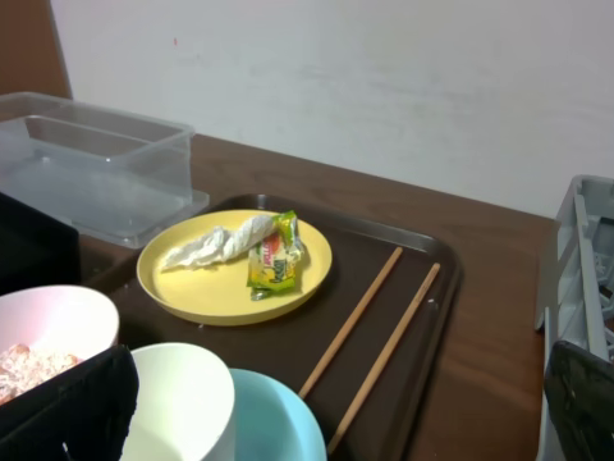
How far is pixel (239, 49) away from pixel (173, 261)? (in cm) 43.9 centimetres.
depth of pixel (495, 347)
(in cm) 34.0 centimetres.
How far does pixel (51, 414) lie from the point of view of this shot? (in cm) 7.2 centimetres.
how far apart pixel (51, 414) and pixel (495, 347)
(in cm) 34.2 centimetres.
